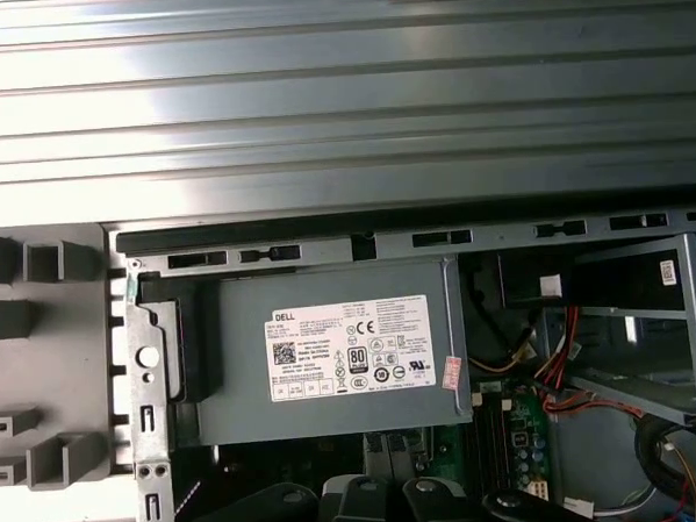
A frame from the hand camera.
Q1. Which is the more distant of the surface at (x=201, y=9) and the power supply at (x=339, y=352)?
(a) the surface at (x=201, y=9)
(b) the power supply at (x=339, y=352)
A1. a

Q2. Which is the more distant of the surface at (x=553, y=434) and the surface at (x=228, y=416)?
(a) the surface at (x=228, y=416)
(b) the surface at (x=553, y=434)
A2. b

Q3. Which is the more distant of the surface at (x=7, y=6) and the surface at (x=644, y=379)?
(a) the surface at (x=644, y=379)
(b) the surface at (x=7, y=6)
A3. b

Q4. Which is the more distant of the surface at (x=80, y=400) and the surface at (x=693, y=403)?
(a) the surface at (x=693, y=403)
(b) the surface at (x=80, y=400)
A4. b

Q5. How far from the surface at (x=693, y=403) is the power supply at (x=339, y=352)?
(a) 7in
(b) 12in
(c) 4in
A5. a

Q6. If you stretched a string from the surface at (x=644, y=379) straight to the surface at (x=553, y=434), how long would it be?
A6. 3in.

